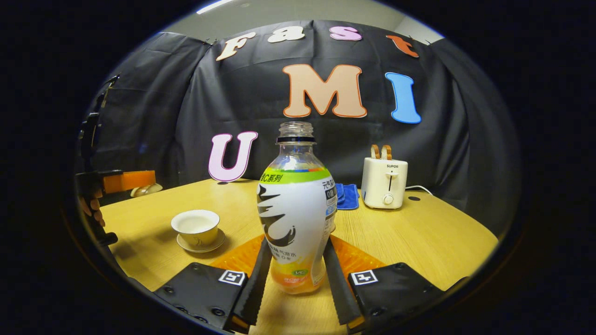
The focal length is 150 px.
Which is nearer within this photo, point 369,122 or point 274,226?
point 274,226

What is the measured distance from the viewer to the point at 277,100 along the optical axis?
631 mm

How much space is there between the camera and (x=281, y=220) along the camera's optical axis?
0.286 ft

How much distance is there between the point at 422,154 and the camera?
21.71 inches

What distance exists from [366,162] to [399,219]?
0.270m

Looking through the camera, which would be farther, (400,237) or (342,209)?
(342,209)

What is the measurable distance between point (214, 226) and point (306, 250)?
191 millimetres

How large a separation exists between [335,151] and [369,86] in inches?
15.92

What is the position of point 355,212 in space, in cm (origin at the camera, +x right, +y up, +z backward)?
(17.0, -14.2, -40.7)

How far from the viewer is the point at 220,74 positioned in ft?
2.116

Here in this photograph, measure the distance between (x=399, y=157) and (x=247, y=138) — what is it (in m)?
0.752

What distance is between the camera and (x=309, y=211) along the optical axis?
0.086 metres

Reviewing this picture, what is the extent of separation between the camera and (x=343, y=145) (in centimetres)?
62.4

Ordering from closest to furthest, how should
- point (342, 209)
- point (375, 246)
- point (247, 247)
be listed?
point (247, 247) < point (375, 246) < point (342, 209)

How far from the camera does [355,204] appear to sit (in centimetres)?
45.9

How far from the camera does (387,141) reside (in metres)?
0.587

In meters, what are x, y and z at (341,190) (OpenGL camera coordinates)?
(0.160, -0.086, -0.548)
